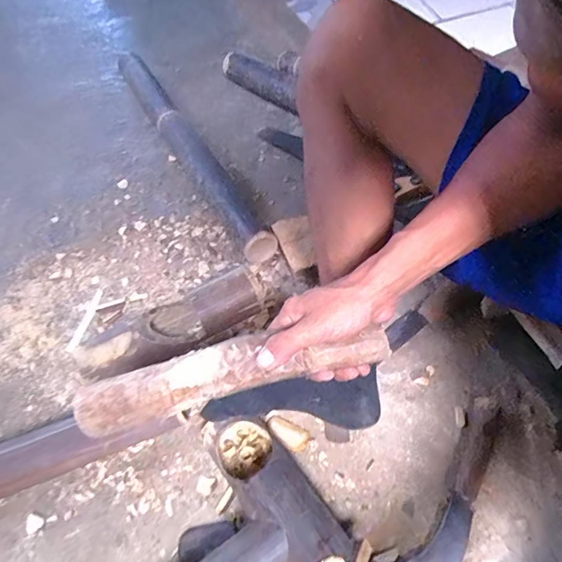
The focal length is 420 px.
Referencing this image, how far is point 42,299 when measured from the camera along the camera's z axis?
743 millimetres

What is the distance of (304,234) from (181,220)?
0.261m

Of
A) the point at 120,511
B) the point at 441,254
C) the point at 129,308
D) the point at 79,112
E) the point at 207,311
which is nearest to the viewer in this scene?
the point at 441,254

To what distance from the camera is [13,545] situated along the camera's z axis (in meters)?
0.506

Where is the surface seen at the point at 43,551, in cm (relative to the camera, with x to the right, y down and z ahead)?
(-27.5, 31.5, 49.9)

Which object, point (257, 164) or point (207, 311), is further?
point (257, 164)

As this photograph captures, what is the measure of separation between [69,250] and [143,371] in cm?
51.4

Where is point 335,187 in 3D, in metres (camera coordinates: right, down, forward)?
(0.062, -0.104, 0.476)

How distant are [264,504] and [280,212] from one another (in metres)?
0.541

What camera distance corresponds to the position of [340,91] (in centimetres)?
48.8

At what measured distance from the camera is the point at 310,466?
53.0 cm

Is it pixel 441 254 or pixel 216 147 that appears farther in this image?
pixel 216 147

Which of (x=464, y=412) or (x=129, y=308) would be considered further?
(x=129, y=308)

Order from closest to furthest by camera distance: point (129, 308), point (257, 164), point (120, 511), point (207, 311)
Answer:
point (120, 511) → point (207, 311) → point (129, 308) → point (257, 164)

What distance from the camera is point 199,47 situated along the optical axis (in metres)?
1.455

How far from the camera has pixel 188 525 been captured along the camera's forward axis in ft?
1.642

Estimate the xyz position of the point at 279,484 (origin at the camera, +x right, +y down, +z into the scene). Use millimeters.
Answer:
(-1, 225, 457)

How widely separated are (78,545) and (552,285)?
592 millimetres

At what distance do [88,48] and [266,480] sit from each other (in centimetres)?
126.5

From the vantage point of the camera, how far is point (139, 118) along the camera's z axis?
105.9 cm

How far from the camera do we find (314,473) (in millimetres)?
524

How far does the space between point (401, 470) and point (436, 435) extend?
0.217ft

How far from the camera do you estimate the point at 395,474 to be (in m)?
0.513
